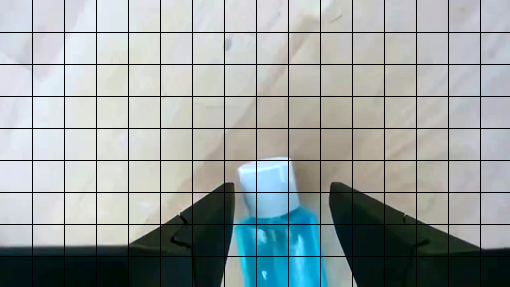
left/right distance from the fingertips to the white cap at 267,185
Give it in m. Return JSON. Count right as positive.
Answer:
{"right_m": -0.006}
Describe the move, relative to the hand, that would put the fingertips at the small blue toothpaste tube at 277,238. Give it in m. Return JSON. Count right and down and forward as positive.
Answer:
{"right_m": -0.001, "down_m": 0.018, "forward_m": -0.008}
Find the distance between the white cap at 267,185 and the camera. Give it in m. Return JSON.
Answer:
{"estimate_m": 0.106}
